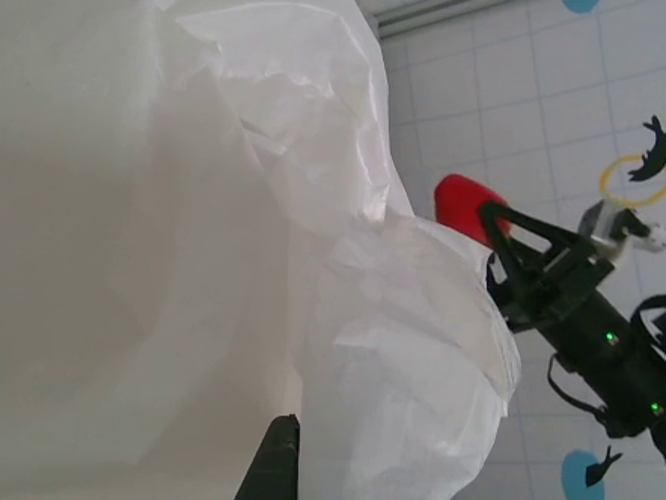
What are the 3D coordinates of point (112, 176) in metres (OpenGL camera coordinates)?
(-0.114, 0.038, -0.298)

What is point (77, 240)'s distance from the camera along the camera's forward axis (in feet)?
0.936

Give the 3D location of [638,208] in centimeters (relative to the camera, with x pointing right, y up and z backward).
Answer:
(38.5, 5.3, -76.9)

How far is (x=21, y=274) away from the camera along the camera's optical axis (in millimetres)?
254

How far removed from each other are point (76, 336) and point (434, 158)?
2.194 ft

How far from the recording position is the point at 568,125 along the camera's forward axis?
800 mm

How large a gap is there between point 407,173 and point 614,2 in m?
0.345

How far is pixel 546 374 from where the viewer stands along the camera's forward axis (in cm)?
79.2

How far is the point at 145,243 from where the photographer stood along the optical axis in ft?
1.002

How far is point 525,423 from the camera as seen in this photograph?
2.633ft

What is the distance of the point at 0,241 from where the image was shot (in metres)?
0.247

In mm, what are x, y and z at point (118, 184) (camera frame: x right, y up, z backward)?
(-112, 34, -300)

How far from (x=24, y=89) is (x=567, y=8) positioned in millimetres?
750

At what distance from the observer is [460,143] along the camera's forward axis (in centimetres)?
85.2

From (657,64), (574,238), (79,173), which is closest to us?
(79,173)

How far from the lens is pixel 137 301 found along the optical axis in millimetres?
306

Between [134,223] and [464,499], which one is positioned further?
[464,499]

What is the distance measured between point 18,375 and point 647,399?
42.4 cm

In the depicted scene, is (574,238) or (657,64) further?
(657,64)

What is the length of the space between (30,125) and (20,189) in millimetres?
31

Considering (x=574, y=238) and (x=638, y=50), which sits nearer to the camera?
(x=574, y=238)

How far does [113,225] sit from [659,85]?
72.5 cm

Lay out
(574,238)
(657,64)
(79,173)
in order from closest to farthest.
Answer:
1. (79,173)
2. (574,238)
3. (657,64)
